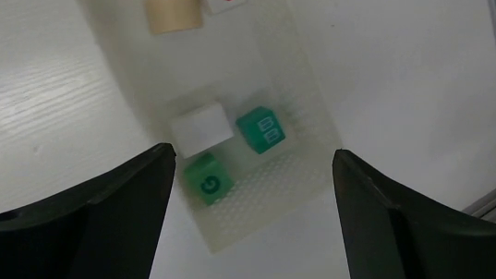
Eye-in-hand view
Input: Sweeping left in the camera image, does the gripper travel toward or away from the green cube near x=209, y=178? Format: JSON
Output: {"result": "toward"}
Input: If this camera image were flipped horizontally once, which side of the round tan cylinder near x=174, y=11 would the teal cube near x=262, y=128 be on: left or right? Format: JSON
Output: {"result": "left"}
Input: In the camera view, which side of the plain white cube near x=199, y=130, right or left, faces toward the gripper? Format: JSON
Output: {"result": "right"}
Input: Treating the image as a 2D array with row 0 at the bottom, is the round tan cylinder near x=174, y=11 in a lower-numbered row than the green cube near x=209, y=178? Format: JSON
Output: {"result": "no"}
